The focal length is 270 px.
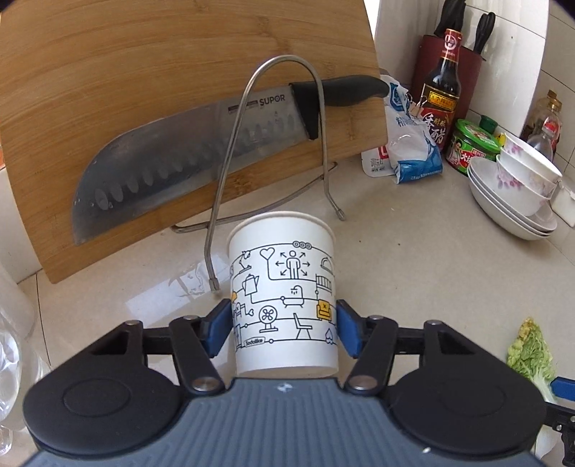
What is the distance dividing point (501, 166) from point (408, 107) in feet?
0.534

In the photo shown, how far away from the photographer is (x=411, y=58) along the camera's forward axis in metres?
0.393

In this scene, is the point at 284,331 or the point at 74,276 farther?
the point at 74,276

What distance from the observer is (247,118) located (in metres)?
0.161

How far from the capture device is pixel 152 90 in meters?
0.122

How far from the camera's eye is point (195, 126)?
0.142 meters

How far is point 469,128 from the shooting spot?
0.367m

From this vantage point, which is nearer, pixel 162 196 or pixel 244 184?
pixel 162 196

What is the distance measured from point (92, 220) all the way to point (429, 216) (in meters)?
0.328

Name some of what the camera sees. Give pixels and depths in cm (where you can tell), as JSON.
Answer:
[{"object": "large knife", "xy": [187, 144], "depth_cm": 14.3}, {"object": "white paper cup", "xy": [284, 295], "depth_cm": 11.9}, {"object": "wire rack", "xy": [273, 151]}, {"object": "wooden cutting board", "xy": [151, 108], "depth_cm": 12.5}]

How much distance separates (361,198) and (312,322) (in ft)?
0.700

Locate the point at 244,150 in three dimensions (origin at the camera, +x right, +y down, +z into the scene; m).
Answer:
(-0.027, -0.061, 0.169)

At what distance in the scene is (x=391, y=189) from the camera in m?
0.320

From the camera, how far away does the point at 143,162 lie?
130 millimetres

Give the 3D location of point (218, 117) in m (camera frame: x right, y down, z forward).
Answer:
(-0.041, -0.076, 0.148)

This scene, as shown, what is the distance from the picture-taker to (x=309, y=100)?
0.603 ft

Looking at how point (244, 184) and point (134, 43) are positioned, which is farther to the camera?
point (244, 184)

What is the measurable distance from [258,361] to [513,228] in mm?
360
